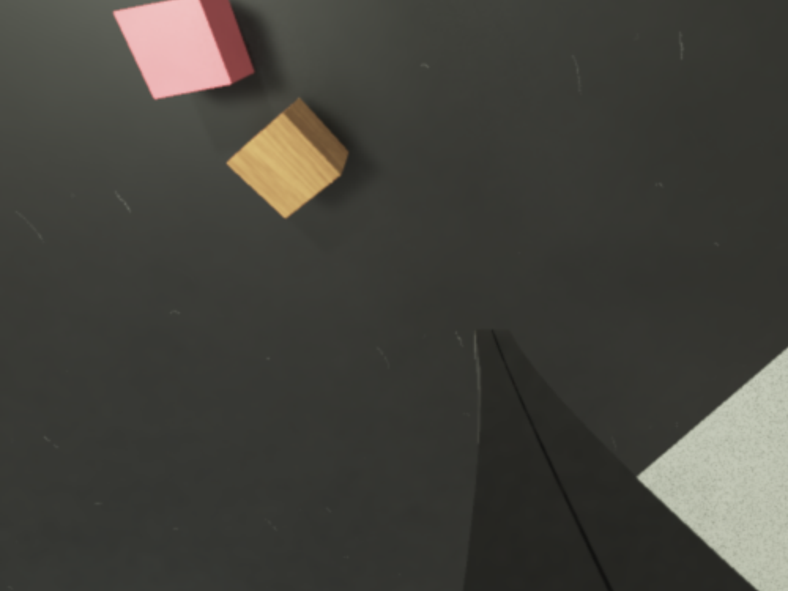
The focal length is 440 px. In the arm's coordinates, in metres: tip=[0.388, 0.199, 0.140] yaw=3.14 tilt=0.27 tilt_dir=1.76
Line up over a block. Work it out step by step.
Block: at (290, 159)
Going straight down, the gripper lands at: (455, 202)
Offset right in the picture: about -0.088 m
Offset up in the picture: about 0.042 m
Picture right, in the arm's axes = (cos(yaw), sin(yaw)) = (cos(3.14), sin(3.14)) = (-1.000, 0.002)
Picture up, in the arm's axes = (-sin(yaw), cos(yaw)) = (-0.002, -1.000)
Move = offset right * picture right + offset up * picture up = -0.088 * (-1.000, 0.002) + 0.042 * (-0.002, -1.000) = (0.088, -0.042) m
Goal = tip + move = (0.388, 0.199) + (0.088, -0.042) = (0.476, 0.157) m
Length of the move = sqrt(0.088^2 + (-0.042)^2) = 0.098 m
Already lined up (within 0.02 m)? 0.098 >= 0.02, so no
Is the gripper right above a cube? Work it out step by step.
Cube: at (186, 44)
Going straight down, the gripper lands at: (455, 202)
Offset right in the picture: about -0.127 m
Offset up in the picture: about 0.094 m
Picture right, in the arm's axes = (cos(yaw), sin(yaw)) = (cos(3.14), sin(3.14)) = (-1.000, 0.002)
Picture up, in the arm's axes = (-sin(yaw), cos(yaw)) = (-0.002, -1.000)
Move = offset right * picture right + offset up * picture up = -0.127 * (-1.000, 0.002) + 0.094 * (-0.002, -1.000) = (0.127, -0.094) m
Goal = tip + move = (0.388, 0.199) + (0.127, -0.094) = (0.515, 0.105) m
Length of the move = sqrt(0.127^2 + (-0.094)^2) = 0.158 m
Lined up (within 0.02 m)? 0.158 >= 0.02, so no
